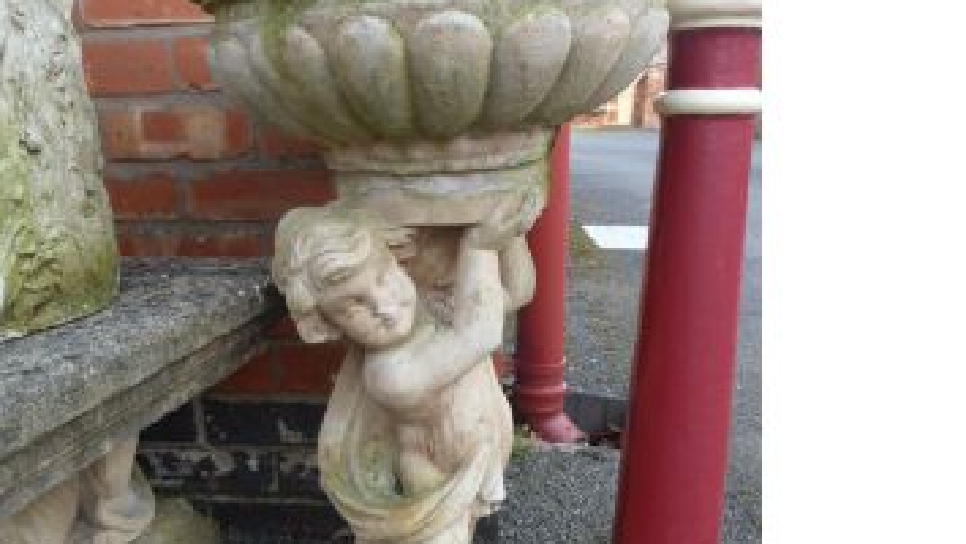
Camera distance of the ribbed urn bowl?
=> 78.6 cm
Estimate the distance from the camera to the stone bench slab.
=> 88.3 cm
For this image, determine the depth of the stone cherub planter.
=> 95.1 cm
